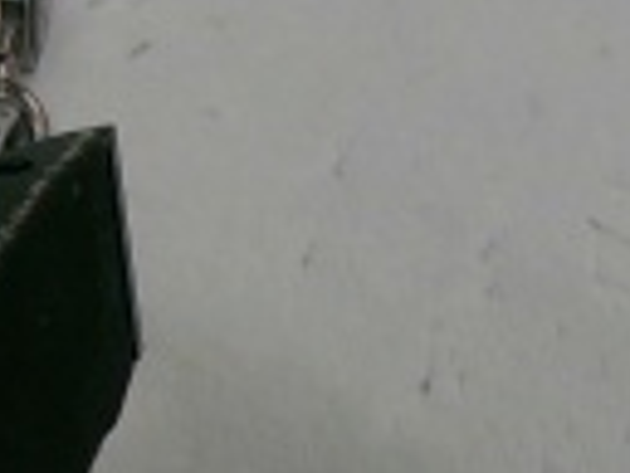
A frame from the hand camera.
the spot at pixel (344,295) range from camera (m) = 0.160
the spot at pixel (383,431)/the spot at pixel (358,187) farther from lens = spot at pixel (358,187)
range to the spot at pixel (231,90) (m) = 0.185
lens-to-spot at pixel (148,387) distance (m) = 0.149
camera depth of the spot at pixel (485,119) (m) = 0.184
camera range to the spot at pixel (349,329) (m) = 0.156
Euclidean distance the spot at pixel (344,295) to the spot at pixel (231,90) (m) = 0.046
